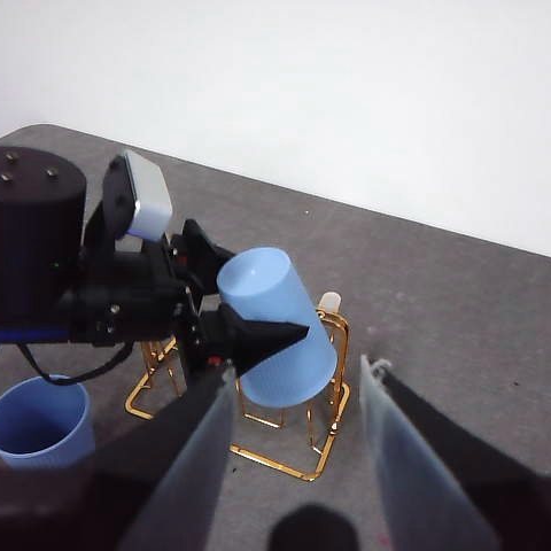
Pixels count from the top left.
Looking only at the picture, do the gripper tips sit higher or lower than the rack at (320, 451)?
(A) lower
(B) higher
B
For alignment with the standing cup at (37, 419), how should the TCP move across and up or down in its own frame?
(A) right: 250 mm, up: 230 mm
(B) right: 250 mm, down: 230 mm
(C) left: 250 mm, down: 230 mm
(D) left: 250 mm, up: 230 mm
C
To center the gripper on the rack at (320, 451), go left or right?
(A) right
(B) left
A
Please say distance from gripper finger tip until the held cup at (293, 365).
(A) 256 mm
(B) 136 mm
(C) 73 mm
A
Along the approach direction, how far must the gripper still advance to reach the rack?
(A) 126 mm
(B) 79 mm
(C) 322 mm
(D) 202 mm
C
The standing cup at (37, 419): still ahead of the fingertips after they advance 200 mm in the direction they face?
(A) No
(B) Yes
B
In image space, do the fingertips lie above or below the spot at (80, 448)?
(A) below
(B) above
B
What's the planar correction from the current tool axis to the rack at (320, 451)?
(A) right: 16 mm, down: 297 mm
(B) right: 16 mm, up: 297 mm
A
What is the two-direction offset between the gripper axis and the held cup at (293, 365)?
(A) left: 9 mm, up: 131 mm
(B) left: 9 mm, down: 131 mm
B
